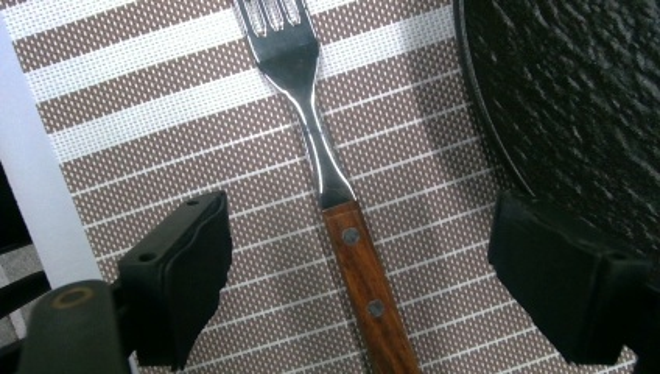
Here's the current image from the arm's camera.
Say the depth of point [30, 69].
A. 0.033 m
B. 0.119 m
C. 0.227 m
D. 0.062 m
B

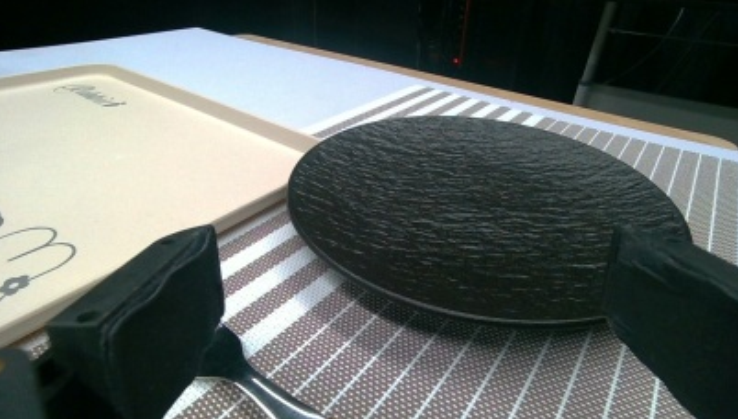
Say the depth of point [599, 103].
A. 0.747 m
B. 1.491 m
B

